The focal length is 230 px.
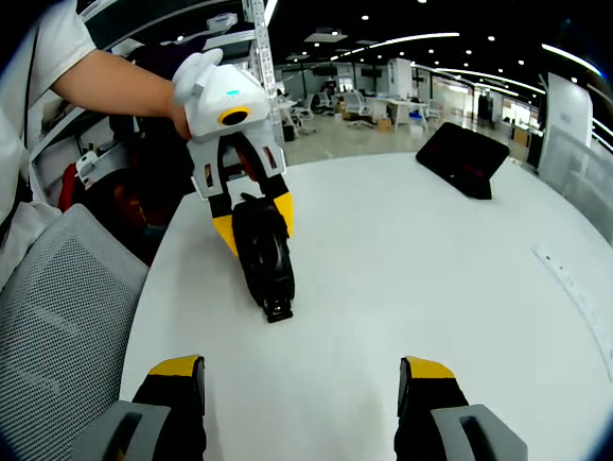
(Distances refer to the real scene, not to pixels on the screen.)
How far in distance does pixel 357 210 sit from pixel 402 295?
0.536 feet

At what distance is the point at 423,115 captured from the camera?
3.752 meters

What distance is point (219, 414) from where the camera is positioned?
12.3 centimetres

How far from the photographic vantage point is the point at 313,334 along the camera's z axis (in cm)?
18.3

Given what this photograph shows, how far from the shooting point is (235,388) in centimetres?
14.3

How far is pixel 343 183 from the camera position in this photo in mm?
419

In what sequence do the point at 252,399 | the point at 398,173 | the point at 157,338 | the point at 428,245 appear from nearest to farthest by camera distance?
the point at 252,399, the point at 157,338, the point at 428,245, the point at 398,173

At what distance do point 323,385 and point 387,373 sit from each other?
5.2 cm

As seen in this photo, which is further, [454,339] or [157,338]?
[157,338]

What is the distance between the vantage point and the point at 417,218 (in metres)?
0.309

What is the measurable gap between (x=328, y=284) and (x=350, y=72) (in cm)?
612.1

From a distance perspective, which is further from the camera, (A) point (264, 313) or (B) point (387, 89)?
(B) point (387, 89)

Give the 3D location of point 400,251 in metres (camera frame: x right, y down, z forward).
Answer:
(0.115, 0.024, 0.257)

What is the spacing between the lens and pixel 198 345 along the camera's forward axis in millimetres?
177

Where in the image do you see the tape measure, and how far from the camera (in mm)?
[265,252], 190 mm

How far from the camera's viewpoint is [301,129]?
157.73 inches

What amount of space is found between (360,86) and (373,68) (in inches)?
27.25

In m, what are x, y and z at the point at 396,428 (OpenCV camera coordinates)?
(0.067, 0.141, 0.105)
